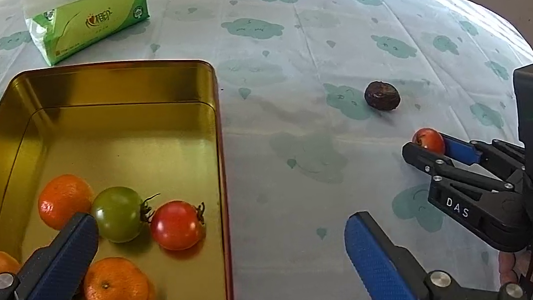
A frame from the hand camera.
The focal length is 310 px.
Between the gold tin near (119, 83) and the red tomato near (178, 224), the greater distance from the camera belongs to the gold tin.
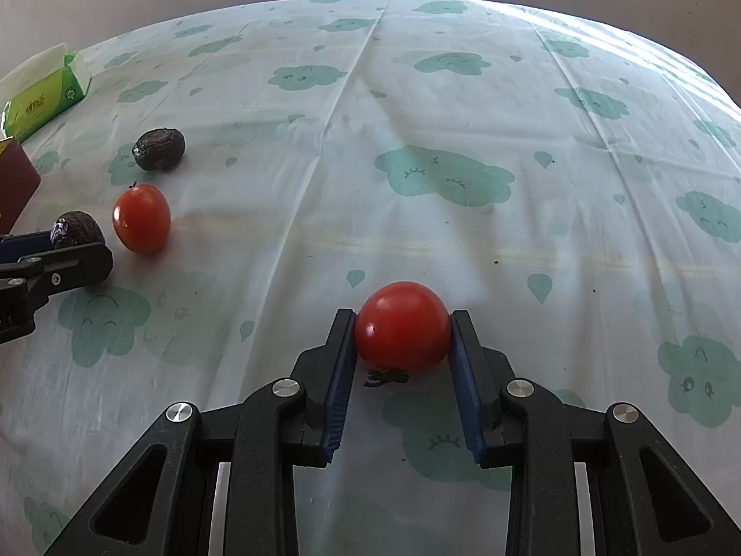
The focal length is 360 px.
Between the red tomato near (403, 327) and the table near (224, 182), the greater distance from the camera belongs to the table.
